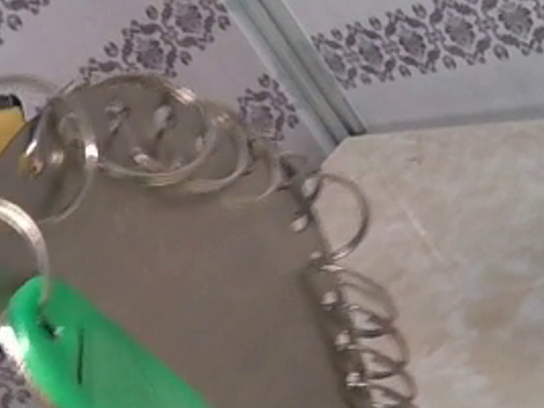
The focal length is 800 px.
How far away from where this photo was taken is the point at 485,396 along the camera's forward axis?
46.3cm

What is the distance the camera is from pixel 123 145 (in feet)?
0.409

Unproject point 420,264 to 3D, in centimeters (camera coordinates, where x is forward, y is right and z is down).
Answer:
(61.3, 11.0, 4.6)

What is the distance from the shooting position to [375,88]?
87.0cm

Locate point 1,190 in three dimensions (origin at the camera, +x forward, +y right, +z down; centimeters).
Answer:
(11.5, -3.9, -0.2)

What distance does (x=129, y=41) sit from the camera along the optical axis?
0.817m

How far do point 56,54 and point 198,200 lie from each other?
0.690 meters

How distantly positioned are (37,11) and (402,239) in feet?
1.326

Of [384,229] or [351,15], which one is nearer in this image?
[384,229]

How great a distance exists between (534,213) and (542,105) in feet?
0.580

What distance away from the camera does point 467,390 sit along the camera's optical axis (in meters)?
0.474

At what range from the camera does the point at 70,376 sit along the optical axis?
9.2cm

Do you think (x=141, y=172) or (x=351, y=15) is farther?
(x=351, y=15)

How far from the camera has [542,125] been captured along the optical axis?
0.668 meters

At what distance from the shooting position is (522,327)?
19.37 inches

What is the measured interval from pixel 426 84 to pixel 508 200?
230mm

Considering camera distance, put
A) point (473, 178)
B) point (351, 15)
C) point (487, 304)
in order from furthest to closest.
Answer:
point (351, 15), point (473, 178), point (487, 304)
